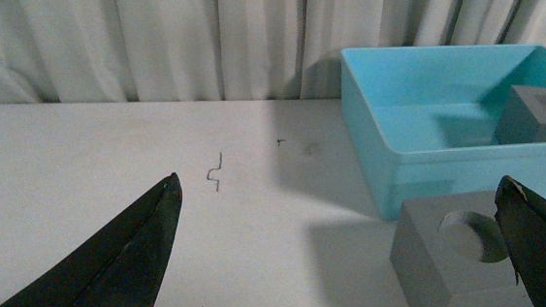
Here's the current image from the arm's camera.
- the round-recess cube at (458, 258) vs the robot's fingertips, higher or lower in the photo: lower
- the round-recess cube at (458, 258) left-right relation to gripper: right
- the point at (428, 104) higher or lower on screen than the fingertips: higher
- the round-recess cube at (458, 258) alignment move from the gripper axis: 11.1cm right; 17.4cm down
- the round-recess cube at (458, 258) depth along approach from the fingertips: 10.9cm
